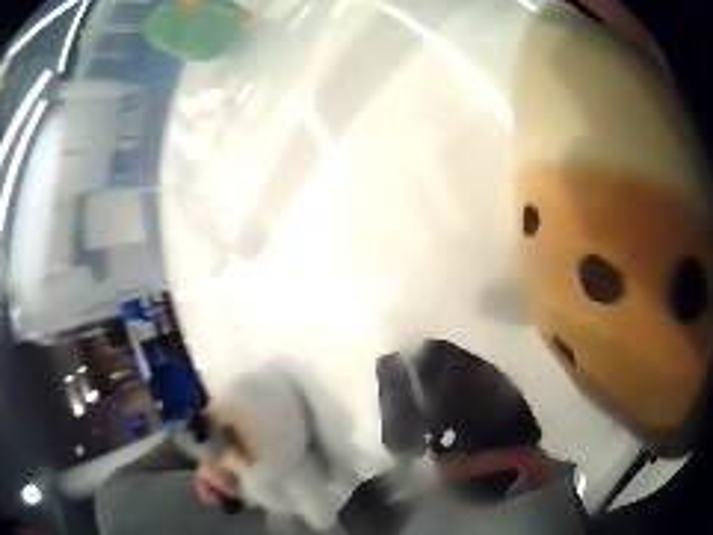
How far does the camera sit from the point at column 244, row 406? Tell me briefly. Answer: The point at column 244, row 406 appears at a camera distance of 124 mm.
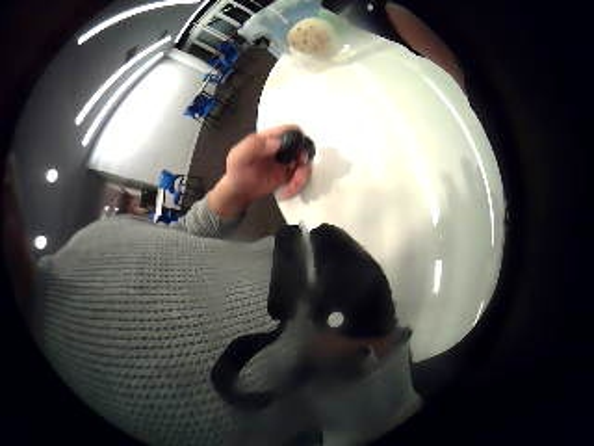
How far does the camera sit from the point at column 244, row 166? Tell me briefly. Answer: The point at column 244, row 166 appears at a camera distance of 193 mm.
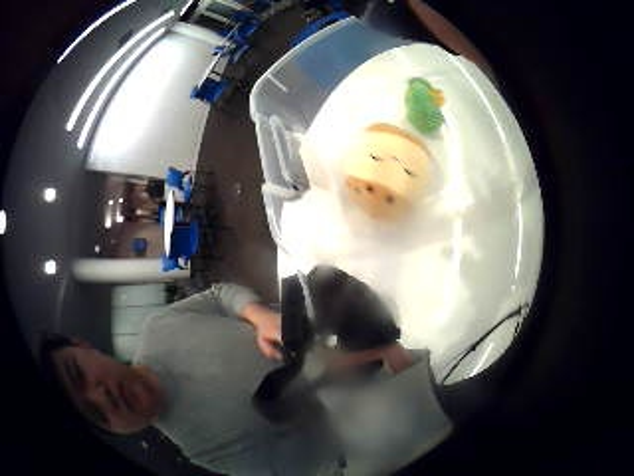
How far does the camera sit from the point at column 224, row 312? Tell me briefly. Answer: The point at column 224, row 312 appears at a camera distance of 473 mm.
